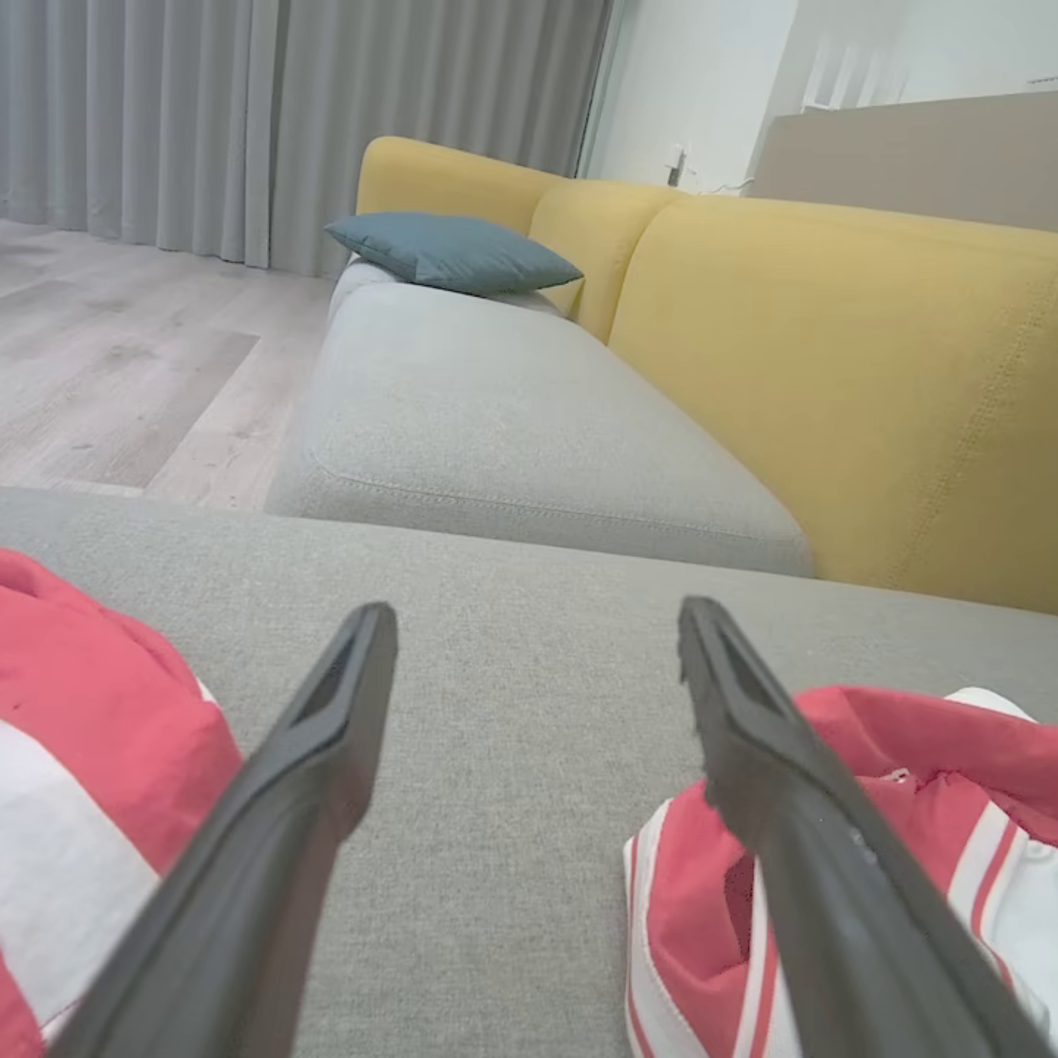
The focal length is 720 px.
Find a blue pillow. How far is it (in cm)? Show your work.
Pixel: (463, 254)
Edges: (326, 227), (579, 277)
Size in the image = √((579 - 326)² + (277 - 227)²) = 258 px
True size ≈ 64.1 cm
Distance from the camera = focal length · true size / size in the image = 720 · 64.1 / 258 = 178.9 cm
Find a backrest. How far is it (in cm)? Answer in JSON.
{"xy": [952, 376], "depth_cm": 67.3}
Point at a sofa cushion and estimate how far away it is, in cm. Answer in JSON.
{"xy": [482, 431], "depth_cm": 73.4}
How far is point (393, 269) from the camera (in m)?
1.648
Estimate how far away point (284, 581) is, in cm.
38.2
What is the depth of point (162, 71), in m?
2.982
